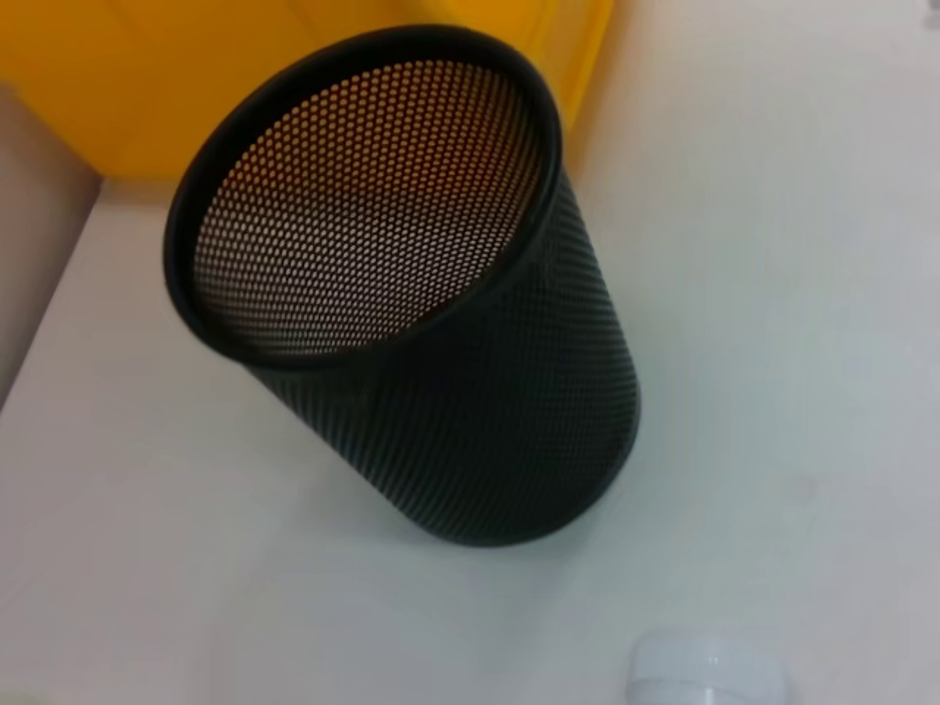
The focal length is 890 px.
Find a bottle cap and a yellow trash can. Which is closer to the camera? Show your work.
Bottle cap: pixel (705, 674), depth ≈ 20.6 cm
Yellow trash can: pixel (162, 88), depth ≈ 29.3 cm
Comparison: 20.6 < 29.3
Closer: bottle cap
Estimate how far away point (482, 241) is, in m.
0.248
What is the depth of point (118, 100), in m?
0.308
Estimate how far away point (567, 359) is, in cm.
18.8
